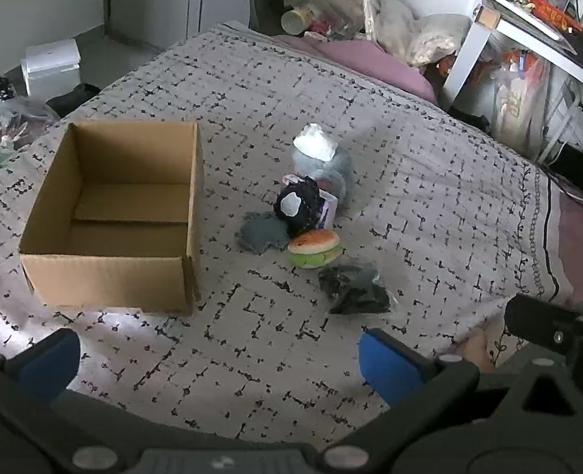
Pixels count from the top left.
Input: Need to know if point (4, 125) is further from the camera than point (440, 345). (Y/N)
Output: Y.
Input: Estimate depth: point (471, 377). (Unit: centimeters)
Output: 8.8 centimetres or so.
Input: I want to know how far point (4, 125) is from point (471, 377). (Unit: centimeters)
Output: About 125.5 centimetres.
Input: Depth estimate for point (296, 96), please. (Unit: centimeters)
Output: 66.1 centimetres or so.
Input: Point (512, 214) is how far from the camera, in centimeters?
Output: 59.3 centimetres from the camera.
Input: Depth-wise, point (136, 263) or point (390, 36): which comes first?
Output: I'd say point (136, 263).
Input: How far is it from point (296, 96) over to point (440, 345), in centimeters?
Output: Roughly 44.0 centimetres.
